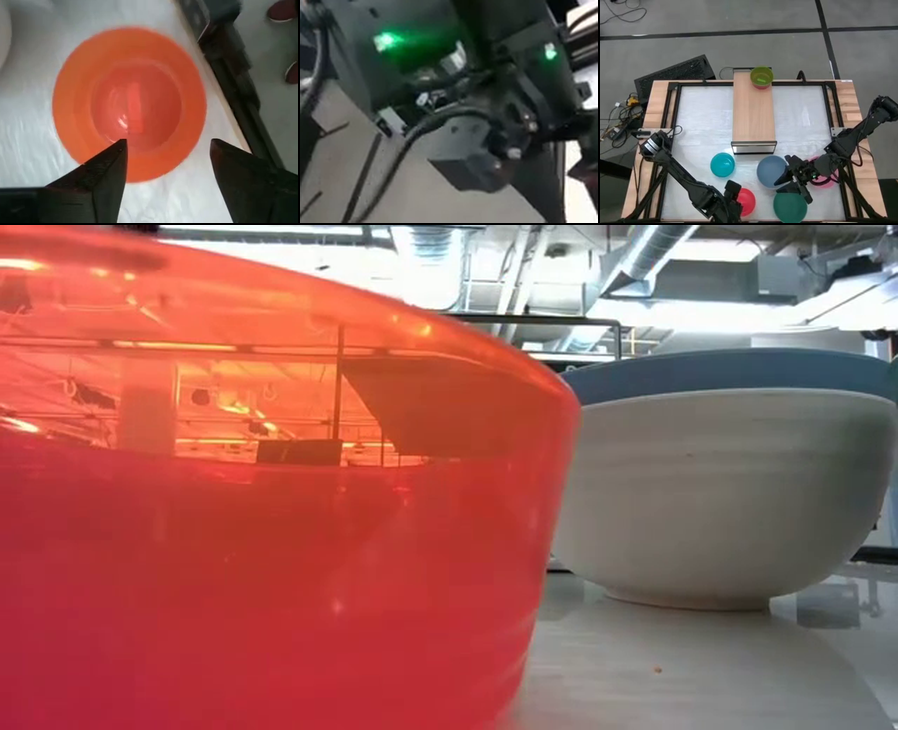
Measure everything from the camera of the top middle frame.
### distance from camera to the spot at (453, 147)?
25.7 cm

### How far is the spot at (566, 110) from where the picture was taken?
28.2 cm

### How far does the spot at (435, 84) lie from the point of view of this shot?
26.1 cm

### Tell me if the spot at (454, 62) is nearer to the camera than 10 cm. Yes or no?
No

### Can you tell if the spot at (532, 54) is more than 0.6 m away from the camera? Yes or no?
No

